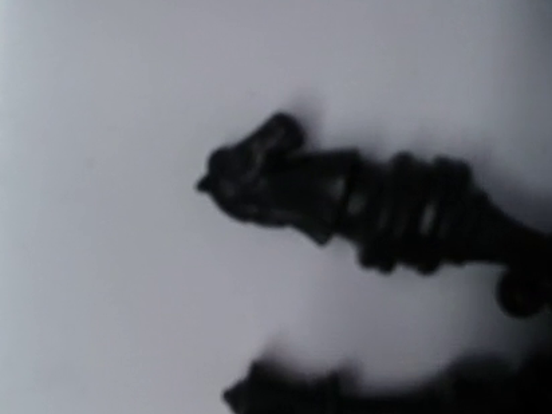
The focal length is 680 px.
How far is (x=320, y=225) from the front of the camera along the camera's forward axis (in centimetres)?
9.6

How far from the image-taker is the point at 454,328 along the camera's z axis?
10.9cm

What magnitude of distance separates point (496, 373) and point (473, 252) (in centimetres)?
2.6

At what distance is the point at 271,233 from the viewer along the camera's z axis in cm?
10.5

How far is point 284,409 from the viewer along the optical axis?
102 millimetres

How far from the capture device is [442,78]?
0.100 meters

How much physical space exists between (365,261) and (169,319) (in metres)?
0.033

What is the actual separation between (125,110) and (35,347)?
0.141 ft

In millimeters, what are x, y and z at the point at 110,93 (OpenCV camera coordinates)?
(-25, -17, 100)

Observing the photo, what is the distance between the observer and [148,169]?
0.102 metres

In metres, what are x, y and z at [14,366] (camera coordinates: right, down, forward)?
(-0.045, 0.027, 0.111)

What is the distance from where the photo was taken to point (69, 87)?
9.9cm

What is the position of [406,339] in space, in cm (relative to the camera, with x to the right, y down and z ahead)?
(2.1, 2.2, 10.9)

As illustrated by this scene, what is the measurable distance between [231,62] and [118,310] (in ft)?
0.141

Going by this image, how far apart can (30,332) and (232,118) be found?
0.161 ft

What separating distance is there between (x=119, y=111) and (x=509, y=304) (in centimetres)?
6.7

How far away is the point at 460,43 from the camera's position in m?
0.099

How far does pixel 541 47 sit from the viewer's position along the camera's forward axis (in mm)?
100
